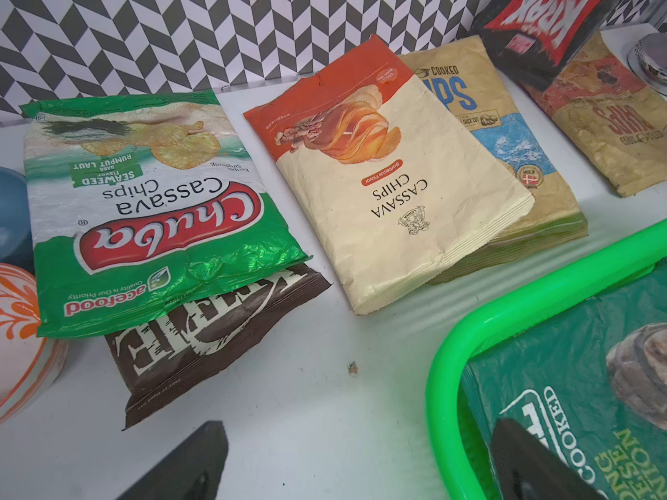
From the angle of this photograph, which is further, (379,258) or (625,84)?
(625,84)

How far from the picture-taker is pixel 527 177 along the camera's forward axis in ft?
1.060

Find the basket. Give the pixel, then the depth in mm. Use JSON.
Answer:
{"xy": [549, 293], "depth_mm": 175}

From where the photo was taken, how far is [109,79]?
378mm

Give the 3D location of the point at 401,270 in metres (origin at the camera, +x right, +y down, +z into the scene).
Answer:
(0.066, 0.019, 0.264)

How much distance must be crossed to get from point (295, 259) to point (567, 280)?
19.9 centimetres

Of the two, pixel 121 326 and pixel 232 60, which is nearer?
pixel 121 326

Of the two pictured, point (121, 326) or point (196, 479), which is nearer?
point (196, 479)

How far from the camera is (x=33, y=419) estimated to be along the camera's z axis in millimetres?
229

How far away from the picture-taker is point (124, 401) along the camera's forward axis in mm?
236

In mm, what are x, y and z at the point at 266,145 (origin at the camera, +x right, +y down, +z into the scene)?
(-82, -122, 364)

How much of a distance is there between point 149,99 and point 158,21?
8.1cm

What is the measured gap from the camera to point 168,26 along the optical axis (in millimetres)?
356

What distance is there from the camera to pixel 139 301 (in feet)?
0.691

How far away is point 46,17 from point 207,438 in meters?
0.453

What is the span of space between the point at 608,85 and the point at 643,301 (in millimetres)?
416

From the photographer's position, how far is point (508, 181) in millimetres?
268

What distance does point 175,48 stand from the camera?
1.224ft
